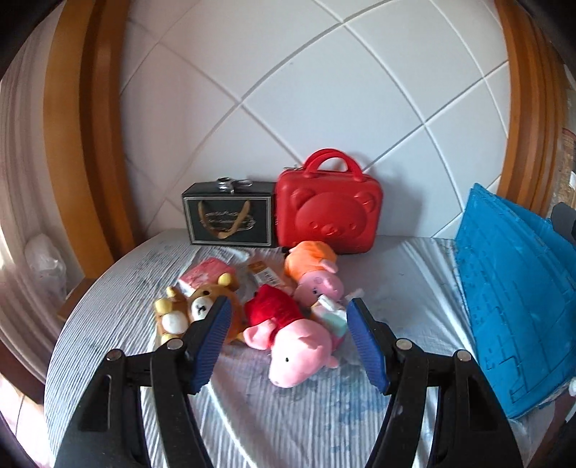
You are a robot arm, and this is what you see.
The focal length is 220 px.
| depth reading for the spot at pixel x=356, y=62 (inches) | 17.9 |
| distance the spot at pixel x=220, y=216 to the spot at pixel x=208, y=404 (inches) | 19.6 |
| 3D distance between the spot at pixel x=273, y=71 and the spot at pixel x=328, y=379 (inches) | 30.8 |
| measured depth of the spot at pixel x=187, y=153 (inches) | 24.8 |
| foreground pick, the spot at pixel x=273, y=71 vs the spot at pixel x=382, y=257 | spot at pixel x=273, y=71 |
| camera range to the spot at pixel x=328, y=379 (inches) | 14.8 |
